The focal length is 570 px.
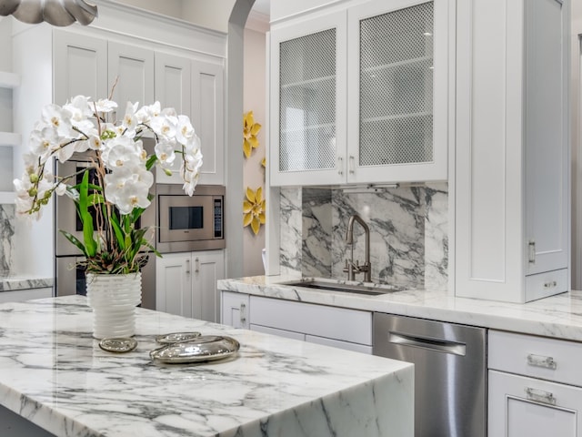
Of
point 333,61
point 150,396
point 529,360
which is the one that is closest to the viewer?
point 150,396

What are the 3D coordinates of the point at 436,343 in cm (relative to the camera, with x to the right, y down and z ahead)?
(60, 52, 237)

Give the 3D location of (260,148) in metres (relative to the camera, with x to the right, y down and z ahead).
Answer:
(-0.35, -0.80, 6.64)

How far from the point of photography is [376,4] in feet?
9.58

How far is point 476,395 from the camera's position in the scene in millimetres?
2227

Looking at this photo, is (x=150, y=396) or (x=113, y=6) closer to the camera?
(x=150, y=396)

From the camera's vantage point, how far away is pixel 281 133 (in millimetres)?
3449

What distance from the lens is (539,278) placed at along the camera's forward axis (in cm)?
253

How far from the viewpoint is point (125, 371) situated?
4.34 ft

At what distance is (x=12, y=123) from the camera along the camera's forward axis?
12.5 feet

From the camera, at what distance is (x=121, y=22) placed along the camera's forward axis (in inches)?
147

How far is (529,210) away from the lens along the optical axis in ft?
8.07

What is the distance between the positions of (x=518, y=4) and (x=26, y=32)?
2.92 metres

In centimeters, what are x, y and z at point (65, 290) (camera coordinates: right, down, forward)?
(-135, 43, 344)

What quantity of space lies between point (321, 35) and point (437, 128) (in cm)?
94

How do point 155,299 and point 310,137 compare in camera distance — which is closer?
point 310,137

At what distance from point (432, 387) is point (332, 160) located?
1341 millimetres

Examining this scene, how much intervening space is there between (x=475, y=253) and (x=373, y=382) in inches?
57.5

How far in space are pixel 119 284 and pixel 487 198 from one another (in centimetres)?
165

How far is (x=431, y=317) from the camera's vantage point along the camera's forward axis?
92.9 inches

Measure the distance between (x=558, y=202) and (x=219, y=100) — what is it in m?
2.56

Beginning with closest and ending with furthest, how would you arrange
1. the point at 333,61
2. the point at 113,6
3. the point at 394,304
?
1. the point at 394,304
2. the point at 333,61
3. the point at 113,6
